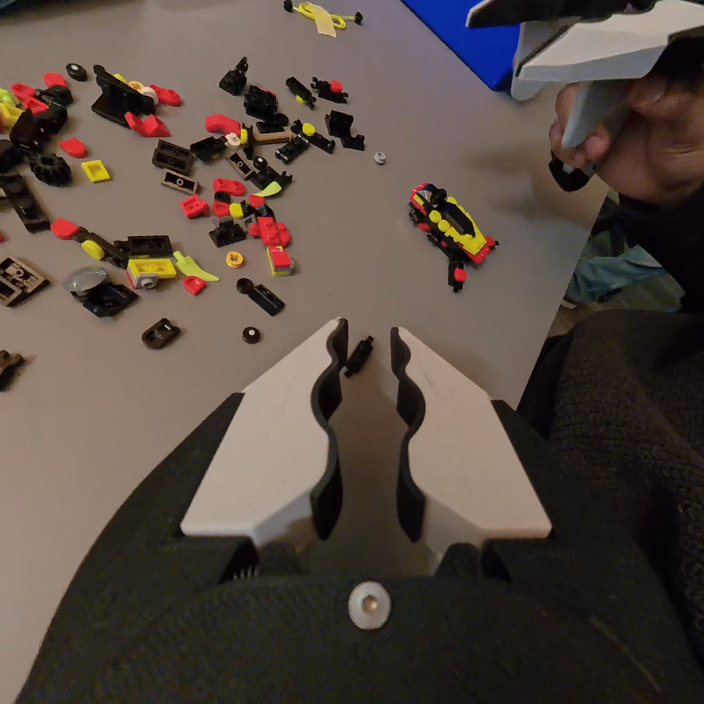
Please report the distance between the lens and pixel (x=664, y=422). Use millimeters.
173 millimeters, roughly.
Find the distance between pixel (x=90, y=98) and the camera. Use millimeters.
About 192 millimeters from the camera.
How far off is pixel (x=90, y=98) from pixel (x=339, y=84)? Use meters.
Best guess: 0.153 meters.
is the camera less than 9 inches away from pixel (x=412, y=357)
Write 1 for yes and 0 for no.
1
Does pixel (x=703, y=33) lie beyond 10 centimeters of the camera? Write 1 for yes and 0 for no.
1
